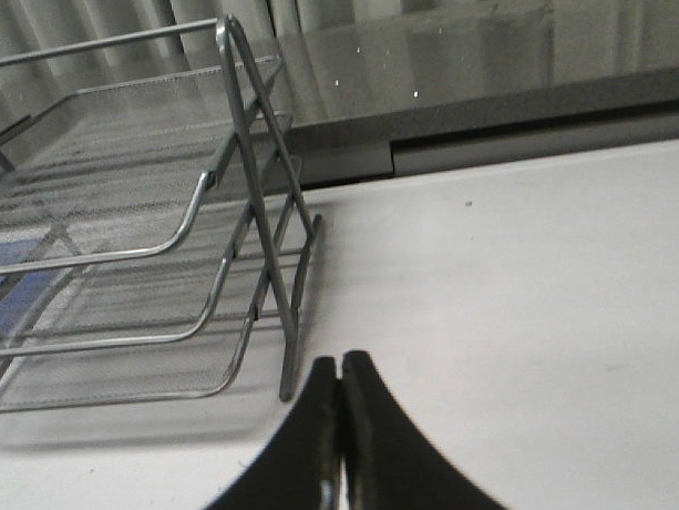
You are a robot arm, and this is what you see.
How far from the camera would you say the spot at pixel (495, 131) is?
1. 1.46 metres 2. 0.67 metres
2.

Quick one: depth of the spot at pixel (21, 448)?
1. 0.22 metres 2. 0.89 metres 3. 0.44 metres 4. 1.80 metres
3.

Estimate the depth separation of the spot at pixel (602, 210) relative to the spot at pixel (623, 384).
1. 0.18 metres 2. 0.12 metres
1.

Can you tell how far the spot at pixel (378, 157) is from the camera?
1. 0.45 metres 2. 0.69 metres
2.

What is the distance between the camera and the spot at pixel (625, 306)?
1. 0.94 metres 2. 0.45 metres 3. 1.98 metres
2.

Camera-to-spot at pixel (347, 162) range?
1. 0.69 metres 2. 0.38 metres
1.

